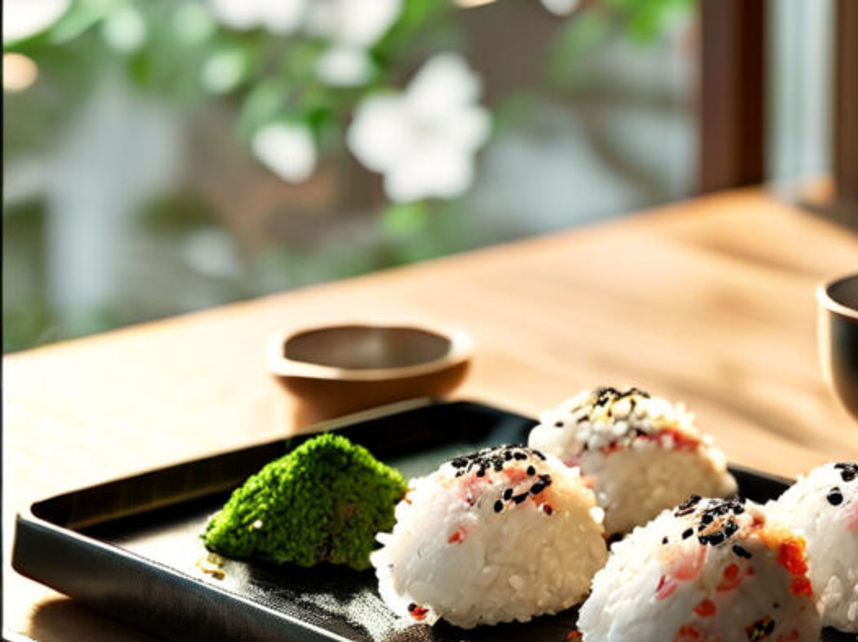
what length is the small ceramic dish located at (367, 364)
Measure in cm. Tip to tip, the small ceramic dish located at (367, 364) measures about 7.4 cm.
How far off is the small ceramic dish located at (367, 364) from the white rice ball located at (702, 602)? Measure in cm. In the real scene, the white rice ball located at (702, 602) and the small ceramic dish located at (367, 364) are separated by 30.0 cm, point to point.
